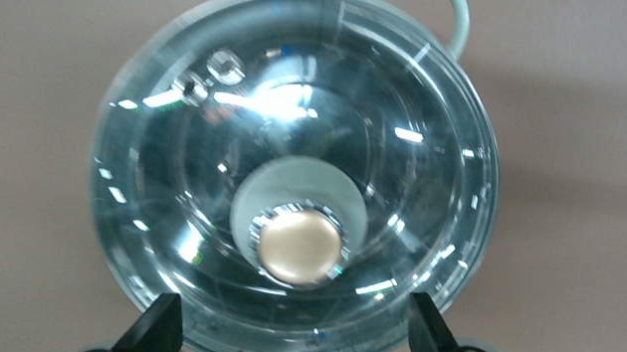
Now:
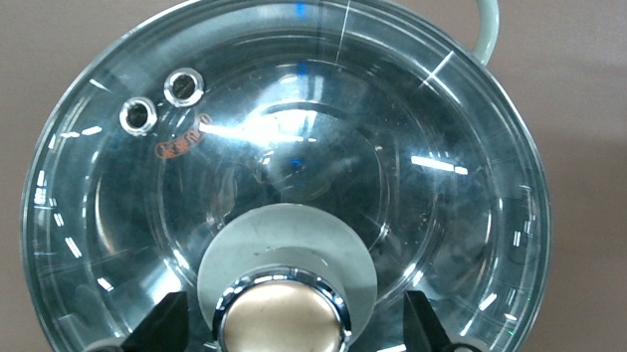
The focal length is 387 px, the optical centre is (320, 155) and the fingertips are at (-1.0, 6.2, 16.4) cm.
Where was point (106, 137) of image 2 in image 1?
[160, 105]
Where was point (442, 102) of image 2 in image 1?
[421, 86]
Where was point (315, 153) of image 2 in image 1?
[320, 122]
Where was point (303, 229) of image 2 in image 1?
[314, 177]
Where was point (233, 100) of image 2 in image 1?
[255, 75]
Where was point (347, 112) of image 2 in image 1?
[344, 90]
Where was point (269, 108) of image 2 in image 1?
[282, 83]
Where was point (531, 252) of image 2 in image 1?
[483, 213]
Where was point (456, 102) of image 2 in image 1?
[432, 87]
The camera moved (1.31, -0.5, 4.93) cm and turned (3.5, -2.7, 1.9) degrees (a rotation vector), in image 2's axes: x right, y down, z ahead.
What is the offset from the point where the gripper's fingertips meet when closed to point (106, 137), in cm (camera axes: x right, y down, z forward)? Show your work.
Match in image 1: (160, 105)
Lens distortion: small
With the camera's turn undone = (160, 105) rotated by (-3.5, 2.7, -1.9) degrees = (181, 134)
Parallax in x = 181 − 106 = 75 px
Pixels from centre = 181 − 320 = -139 px
Depth = (focal length × move right − pixels from centre × move ahead) ÷ parallax = (387 × 1.31 − (-139) × 4.93) ÷ 75 = (506.97 − (-685.27)) ÷ 75 = 1192.24 ÷ 75 = 15.9 cm
Right of the camera = (x − centre x) × depth ÷ focal length = (106 − 320) × 15.9 ÷ 387 = -8.8 cm
Down from the camera = (y − centre y) × depth ÷ focal length = (137 − 155) × 15.9 ÷ 387 = -0.7 cm
From the fingertips = (right, down, depth) − fingertips = (-8.8, -0.7, 15.9) − (-1.0, 6.2, 16.4) = (-7.8, -6.9, -0.5) cm
If I closed now, would that point be between the fingertips? no
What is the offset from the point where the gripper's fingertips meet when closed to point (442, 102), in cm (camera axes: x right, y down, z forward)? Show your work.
Match in image 1: (421, 86)
Lens distortion: small
With the camera's turn undone = (421, 86) rotated by (-3.5, 2.7, -1.9) degrees = (438, 106)
Parallax in x = 438 − 442 = -4 px, too small to triangulate
Depth ≈ 17.5 cm
Right of the camera = (x − centre x) × depth ÷ focal length = (442 − 320) × 17.5 ÷ 387 = 5.5 cm
Down from the camera = (y − centre y) × depth ÷ focal length = (102 − 155) × 17.5 ÷ 387 = -2.4 cm
From the fingertips = (right, down, depth) − fingertips = (5.5, -2.4, 17.5) − (-1.0, 6.2, 16.4) = (6.5, -8.6, 1.1) cm
If I closed now, would that point be between the fingertips? no
